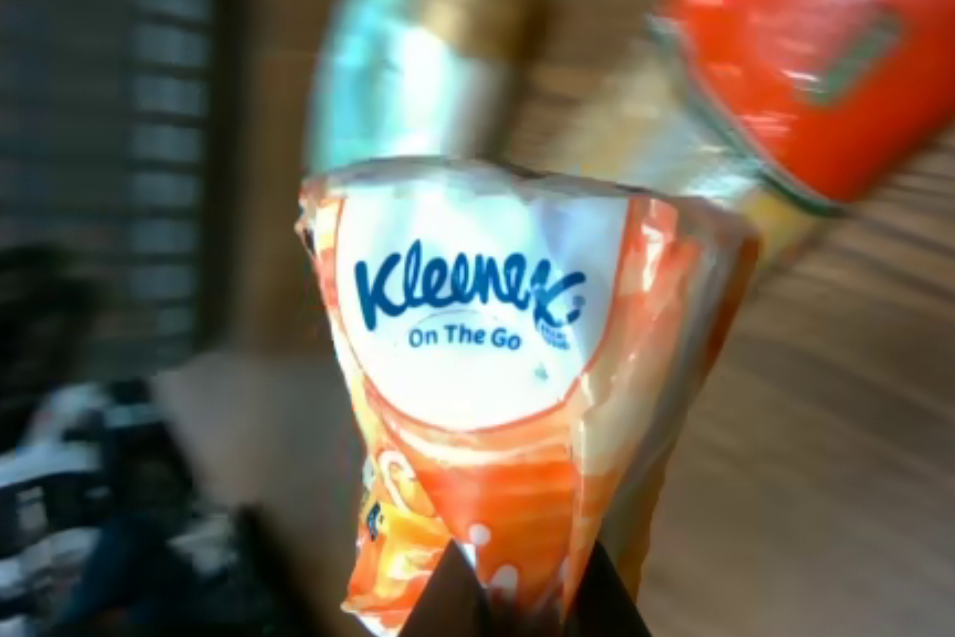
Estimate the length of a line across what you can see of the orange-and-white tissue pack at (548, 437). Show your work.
Real span ≈ 4.7 cm
Endpoints: (520, 176), (567, 609)
Span in the image = √((567 − 520)² + (609 − 176)²) = 436 px
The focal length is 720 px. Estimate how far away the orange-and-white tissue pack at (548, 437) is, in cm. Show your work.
Depth = focal length × real span / span in the image = 720 × 4.7 / 436 = 7.8 cm
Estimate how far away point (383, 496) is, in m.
0.09
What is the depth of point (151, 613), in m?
0.43
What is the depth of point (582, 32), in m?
0.28
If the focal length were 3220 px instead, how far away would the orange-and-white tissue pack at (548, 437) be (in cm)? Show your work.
Depth = focal length × real span / span in the image = 3220 × 4.7 / 436 = 34.7 cm
